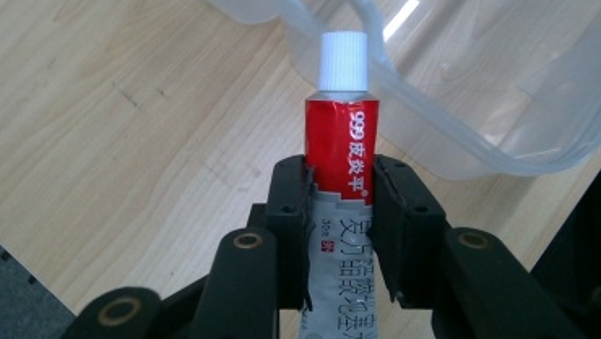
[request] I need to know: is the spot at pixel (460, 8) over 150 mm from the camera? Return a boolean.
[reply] True
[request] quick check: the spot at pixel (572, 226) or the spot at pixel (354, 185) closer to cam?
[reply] spot at pixel (354, 185)
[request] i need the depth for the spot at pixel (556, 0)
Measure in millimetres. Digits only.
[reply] 265
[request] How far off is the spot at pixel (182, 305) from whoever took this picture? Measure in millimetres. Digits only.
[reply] 66
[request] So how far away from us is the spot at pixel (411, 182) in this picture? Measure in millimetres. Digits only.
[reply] 88
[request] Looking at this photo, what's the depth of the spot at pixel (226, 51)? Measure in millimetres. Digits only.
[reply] 277
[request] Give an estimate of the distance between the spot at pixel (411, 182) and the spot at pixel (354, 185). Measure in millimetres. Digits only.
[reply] 15
